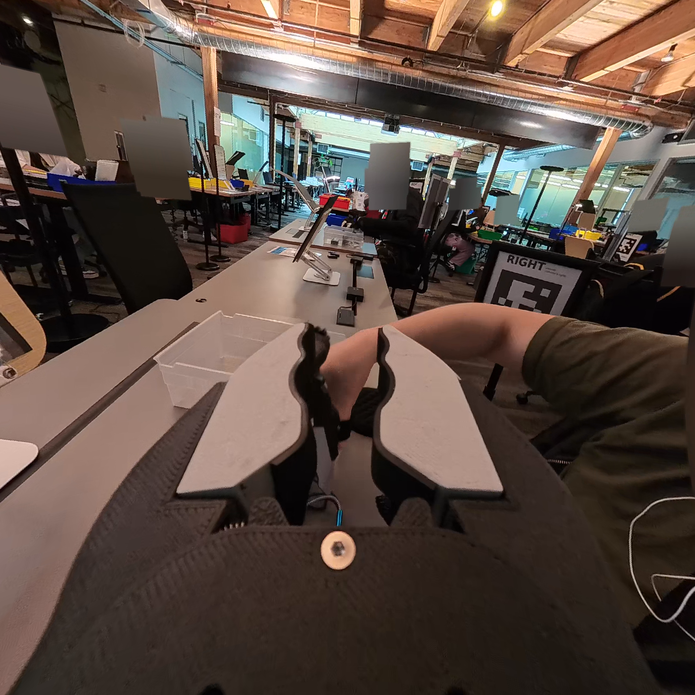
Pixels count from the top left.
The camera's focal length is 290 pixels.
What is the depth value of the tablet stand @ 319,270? 134.6 cm
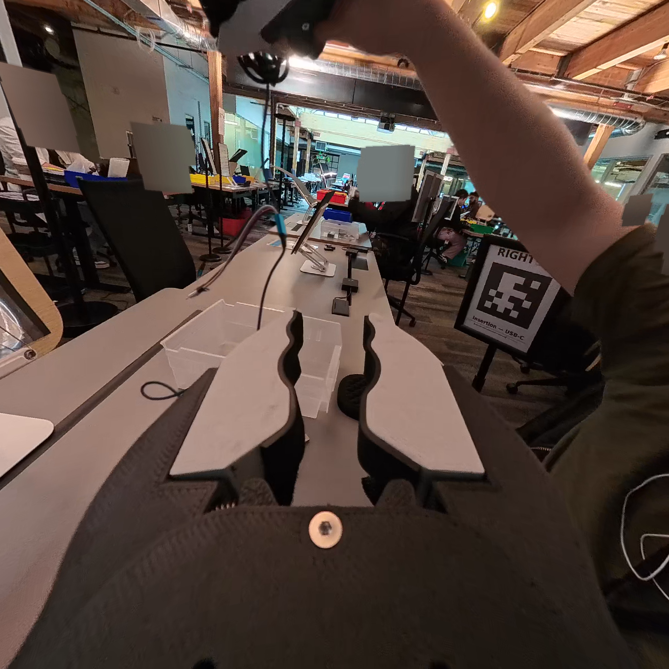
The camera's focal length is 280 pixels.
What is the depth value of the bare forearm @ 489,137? 25.2 cm
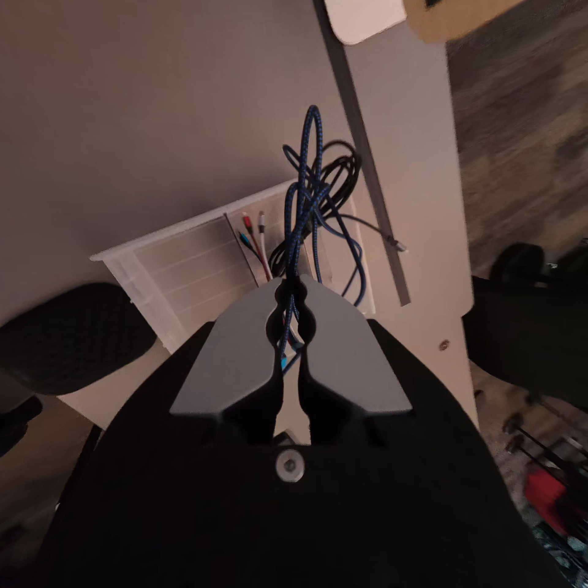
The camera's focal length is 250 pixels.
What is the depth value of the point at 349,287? 45.4 cm
